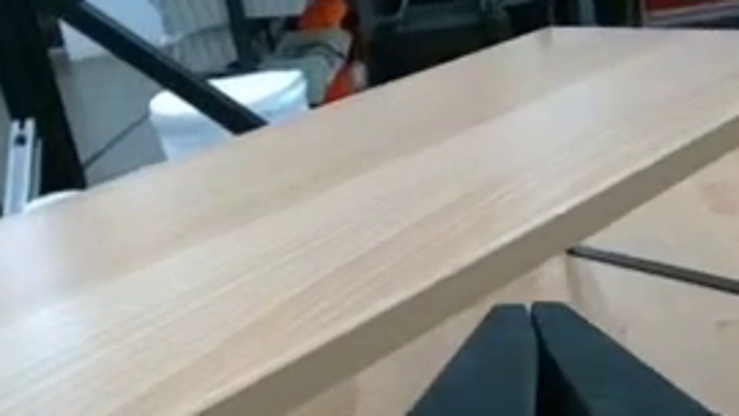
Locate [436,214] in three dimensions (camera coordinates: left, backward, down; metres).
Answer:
(-0.021, -0.266, 0.002)

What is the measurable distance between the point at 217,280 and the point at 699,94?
0.656 ft

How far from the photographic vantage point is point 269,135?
39.4 cm

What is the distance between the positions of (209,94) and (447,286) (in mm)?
560

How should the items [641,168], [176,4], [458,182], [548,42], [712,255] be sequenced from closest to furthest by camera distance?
[641,168] → [458,182] → [548,42] → [712,255] → [176,4]

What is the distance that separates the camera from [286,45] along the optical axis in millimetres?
3075

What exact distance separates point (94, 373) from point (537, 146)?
0.171 m

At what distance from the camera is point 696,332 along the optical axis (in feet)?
1.468

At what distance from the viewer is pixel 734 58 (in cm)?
37.8

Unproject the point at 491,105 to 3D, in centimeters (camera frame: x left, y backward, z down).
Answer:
(-5.3, -37.8, -4.4)

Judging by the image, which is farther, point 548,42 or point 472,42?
point 472,42

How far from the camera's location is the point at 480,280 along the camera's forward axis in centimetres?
23.2

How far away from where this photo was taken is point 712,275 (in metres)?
0.498

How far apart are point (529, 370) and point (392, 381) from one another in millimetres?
393

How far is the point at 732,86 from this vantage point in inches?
13.29

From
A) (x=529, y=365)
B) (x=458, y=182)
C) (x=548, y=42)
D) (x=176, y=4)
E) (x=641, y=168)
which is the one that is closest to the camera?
(x=529, y=365)

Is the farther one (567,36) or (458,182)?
(567,36)

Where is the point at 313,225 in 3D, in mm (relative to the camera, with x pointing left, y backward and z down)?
(17, -279, 5)

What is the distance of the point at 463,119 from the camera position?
1.200 ft

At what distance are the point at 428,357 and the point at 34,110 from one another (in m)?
0.443

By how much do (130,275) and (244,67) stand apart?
2.617 meters

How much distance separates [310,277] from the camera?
0.787 ft

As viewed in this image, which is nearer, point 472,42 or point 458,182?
point 458,182
